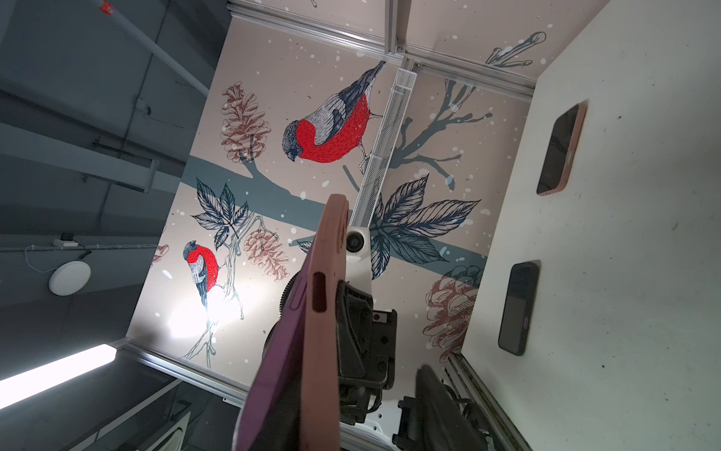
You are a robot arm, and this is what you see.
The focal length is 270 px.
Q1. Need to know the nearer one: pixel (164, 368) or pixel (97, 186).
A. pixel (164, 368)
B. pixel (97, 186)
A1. A

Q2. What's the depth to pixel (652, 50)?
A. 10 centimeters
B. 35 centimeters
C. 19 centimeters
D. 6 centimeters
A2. B

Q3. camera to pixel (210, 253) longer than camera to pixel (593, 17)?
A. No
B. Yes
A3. B

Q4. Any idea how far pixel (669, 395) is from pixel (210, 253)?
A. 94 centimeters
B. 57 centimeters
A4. A

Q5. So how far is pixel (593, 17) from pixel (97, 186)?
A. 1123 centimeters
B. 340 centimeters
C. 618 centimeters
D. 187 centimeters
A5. B

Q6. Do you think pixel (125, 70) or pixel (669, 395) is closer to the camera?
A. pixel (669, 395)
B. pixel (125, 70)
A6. A

